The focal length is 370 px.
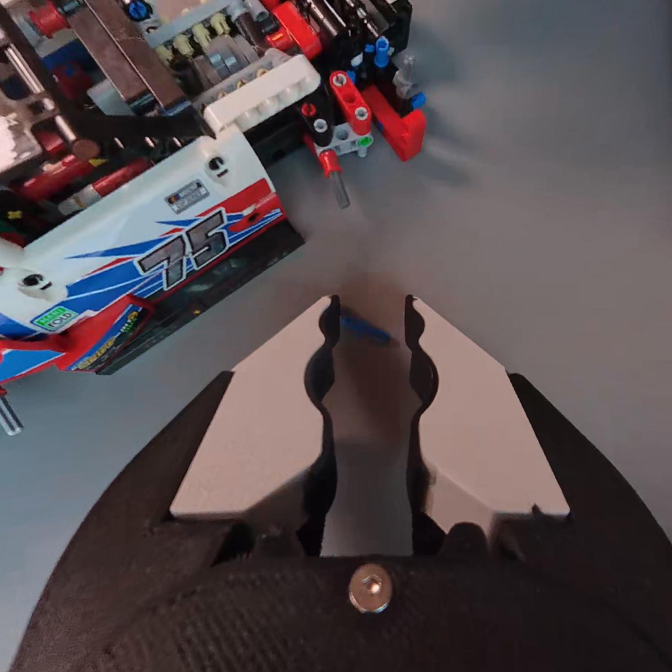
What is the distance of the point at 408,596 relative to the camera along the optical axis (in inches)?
1.92

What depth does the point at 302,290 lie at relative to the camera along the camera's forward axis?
0.160 meters

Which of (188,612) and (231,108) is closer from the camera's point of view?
(188,612)

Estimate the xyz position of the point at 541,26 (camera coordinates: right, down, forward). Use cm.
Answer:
(9.9, -14.8, 16.6)

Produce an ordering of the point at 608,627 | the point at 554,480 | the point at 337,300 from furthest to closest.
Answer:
the point at 337,300
the point at 554,480
the point at 608,627

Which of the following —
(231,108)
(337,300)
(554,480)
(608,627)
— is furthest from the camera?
(337,300)

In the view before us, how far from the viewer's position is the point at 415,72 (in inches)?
6.60

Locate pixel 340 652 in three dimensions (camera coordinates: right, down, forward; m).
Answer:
(0.001, 0.038, 0.045)

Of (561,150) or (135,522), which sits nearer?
(135,522)

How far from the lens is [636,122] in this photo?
0.516ft

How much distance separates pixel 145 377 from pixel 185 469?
100mm

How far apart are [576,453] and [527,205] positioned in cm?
12.6

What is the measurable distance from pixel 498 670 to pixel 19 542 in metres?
0.184

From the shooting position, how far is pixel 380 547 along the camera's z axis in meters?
0.145

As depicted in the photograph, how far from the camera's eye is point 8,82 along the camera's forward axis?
0.351 feet

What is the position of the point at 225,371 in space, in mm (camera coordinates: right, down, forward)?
(-27, 9, 98)

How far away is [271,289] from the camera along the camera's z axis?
16.1cm

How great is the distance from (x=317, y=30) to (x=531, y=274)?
128mm

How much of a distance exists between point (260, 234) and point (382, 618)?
0.139 metres

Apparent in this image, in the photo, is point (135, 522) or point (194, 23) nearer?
point (135, 522)

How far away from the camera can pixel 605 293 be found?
0.150m

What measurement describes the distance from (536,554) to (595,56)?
0.718 feet

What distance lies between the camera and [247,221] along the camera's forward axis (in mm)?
143
